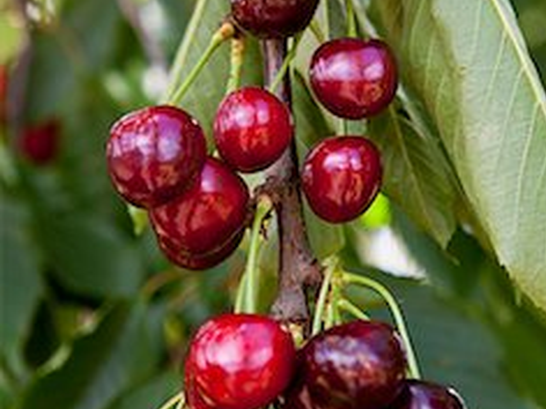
<question>The cherry @ (239, 361) is how far from the camera? I need it in millimeters. Digits only.</question>
<answer>502</answer>
<question>What's the spatial distance between pixel (137, 176) and pixel (406, 102)? I need it in millimeters. Digits only.</question>
<answer>102</answer>
<question>Quick one: depth of pixel (137, 176)? I need it in millimeters. Digits only.</question>
<answer>527</answer>
